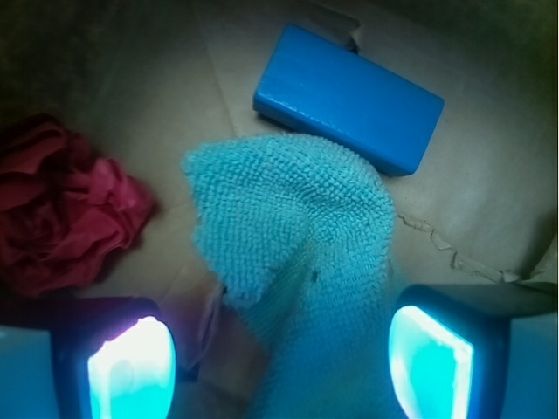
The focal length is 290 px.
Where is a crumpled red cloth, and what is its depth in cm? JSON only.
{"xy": [65, 210], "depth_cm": 9.4}
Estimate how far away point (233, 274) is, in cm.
8.3
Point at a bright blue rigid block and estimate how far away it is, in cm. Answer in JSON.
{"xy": [349, 97], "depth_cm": 9.7}
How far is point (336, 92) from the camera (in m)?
0.10
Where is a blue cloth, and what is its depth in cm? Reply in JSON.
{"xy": [296, 236], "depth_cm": 10.0}
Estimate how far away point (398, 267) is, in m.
0.11
